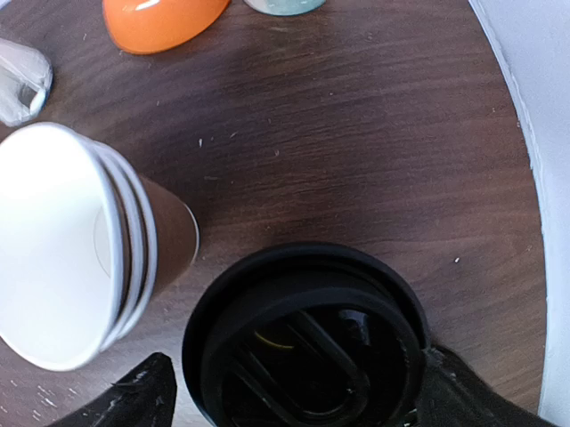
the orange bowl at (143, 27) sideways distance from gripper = Left 11.1 centimeters
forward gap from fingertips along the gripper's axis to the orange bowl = 15.6 centimeters
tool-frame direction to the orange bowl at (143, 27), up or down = Up
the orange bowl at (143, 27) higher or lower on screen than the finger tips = Higher
